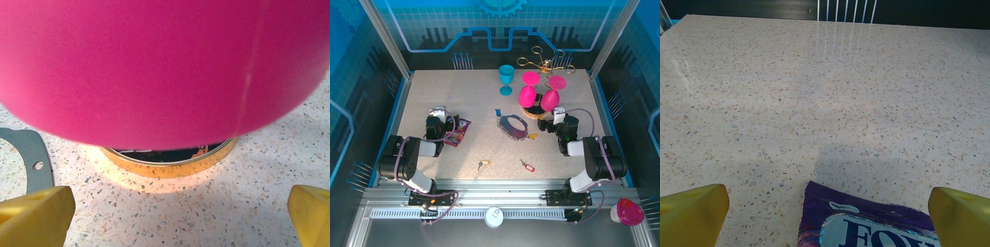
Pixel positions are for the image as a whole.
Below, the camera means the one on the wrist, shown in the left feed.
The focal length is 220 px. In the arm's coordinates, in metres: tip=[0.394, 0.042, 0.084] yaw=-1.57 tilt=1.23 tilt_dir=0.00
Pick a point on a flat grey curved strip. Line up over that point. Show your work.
Flat grey curved strip: at (30, 153)
Where the gripper would land: (181, 242)
Offset right in the picture ≈ -0.138 m
Offset up in the picture ≈ 0.074 m
Picture right, in the arm's axes = (cos(yaw), sin(yaw)) = (cos(-1.57), sin(-1.57)) = (0.001, -1.000)
Picture up, in the arm's axes = (-sin(yaw), cos(yaw)) = (1.000, 0.001)
Move = offset right × picture right + offset up × picture up = -0.138 × (0.001, -1.000) + 0.074 × (1.000, 0.001) = (0.074, 0.138) m
Goal = tip + move = (0.394, 0.042) + (0.074, 0.138) = (0.468, 0.180) m
Distance to move = √(0.074² + 0.138²) = 0.157 m
Lined up before the move (within 0.02 m)? 0.157 ≥ 0.02, so no
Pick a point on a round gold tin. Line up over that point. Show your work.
Round gold tin: at (171, 161)
Where the gripper would land: (181, 242)
Offset right in the picture ≈ -0.006 m
Offset up in the picture ≈ 0.051 m
Picture right, in the arm's axes = (cos(yaw), sin(yaw)) = (cos(-1.57), sin(-1.57)) = (0.001, -1.000)
Picture up, in the arm's axes = (-sin(yaw), cos(yaw)) = (1.000, 0.001)
Move = offset right × picture right + offset up × picture up = -0.006 × (0.001, -1.000) + 0.051 × (1.000, 0.001) = (0.051, 0.006) m
Goal = tip + move = (0.394, 0.042) + (0.051, 0.006) = (0.445, 0.048) m
Distance to move = √(0.051² + 0.006²) = 0.051 m
Lined up before the move (within 0.02 m)? 0.051 ≥ 0.02, so no
